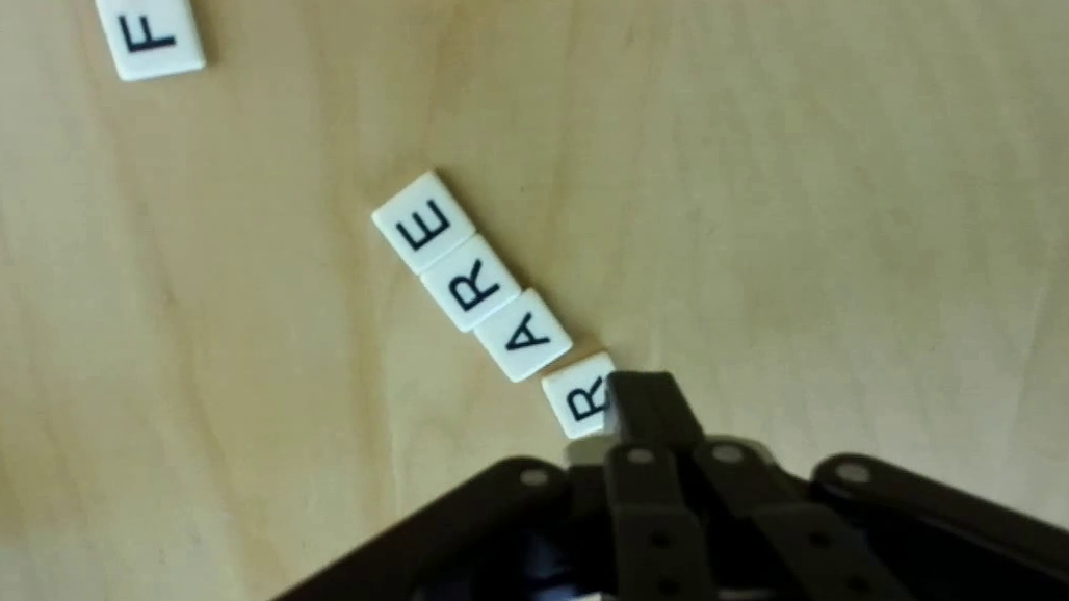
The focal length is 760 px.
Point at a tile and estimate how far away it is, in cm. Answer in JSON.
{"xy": [425, 227], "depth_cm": 18.0}
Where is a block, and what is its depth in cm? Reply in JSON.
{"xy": [144, 8], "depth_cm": 16.5}
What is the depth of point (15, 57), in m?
0.172
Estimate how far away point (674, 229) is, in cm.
18.3
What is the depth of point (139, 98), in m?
0.175
